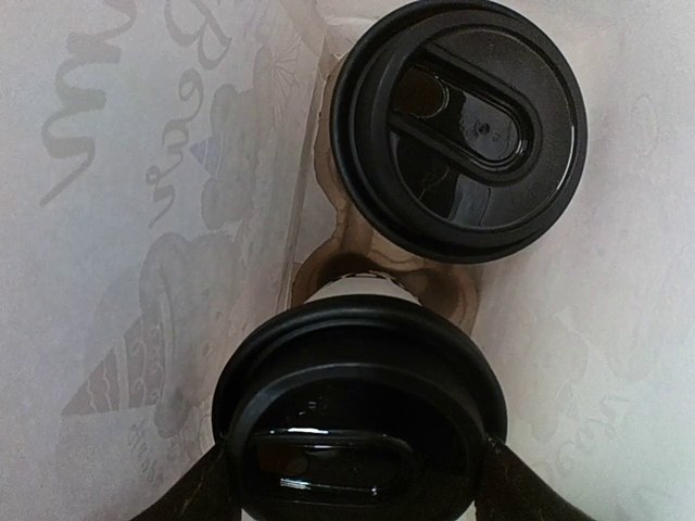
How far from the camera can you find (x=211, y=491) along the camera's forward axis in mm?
68

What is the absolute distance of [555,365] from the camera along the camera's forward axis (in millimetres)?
193

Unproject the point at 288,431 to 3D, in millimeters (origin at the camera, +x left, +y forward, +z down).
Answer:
(15, 79, 38)

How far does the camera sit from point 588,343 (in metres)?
0.179

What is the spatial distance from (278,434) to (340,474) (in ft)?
0.065

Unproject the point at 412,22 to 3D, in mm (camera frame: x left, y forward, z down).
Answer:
(-19, 103, -82)

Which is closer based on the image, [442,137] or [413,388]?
[413,388]

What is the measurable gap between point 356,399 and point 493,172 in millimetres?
96

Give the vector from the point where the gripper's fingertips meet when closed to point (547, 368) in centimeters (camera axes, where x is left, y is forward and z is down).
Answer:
(-11.7, 10.4, 0.8)

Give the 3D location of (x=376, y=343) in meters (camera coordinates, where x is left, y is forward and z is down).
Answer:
(-0.005, 0.083, 0.017)

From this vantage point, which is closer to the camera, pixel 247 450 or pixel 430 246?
pixel 247 450

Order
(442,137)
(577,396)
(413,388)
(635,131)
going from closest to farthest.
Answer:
1. (413,388)
2. (442,137)
3. (635,131)
4. (577,396)

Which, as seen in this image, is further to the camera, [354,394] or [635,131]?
[635,131]

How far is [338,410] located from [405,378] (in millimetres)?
17

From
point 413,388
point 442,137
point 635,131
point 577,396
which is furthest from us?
point 577,396

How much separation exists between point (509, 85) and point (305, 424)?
0.413 feet

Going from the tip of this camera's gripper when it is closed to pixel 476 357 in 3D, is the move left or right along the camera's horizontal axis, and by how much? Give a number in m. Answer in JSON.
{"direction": "right", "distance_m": 0.030}

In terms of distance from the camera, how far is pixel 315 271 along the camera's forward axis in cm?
23.8

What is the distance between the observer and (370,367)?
76mm

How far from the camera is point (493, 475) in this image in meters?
0.074

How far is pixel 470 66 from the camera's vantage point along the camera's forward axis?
0.107 m

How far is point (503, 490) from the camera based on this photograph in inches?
2.66

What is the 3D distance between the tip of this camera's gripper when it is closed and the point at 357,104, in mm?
106

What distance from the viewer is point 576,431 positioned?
179 mm

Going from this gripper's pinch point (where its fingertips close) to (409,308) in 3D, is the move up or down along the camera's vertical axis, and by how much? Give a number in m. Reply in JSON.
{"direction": "up", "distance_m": 0.043}

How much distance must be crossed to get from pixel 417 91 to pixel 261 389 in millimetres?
103
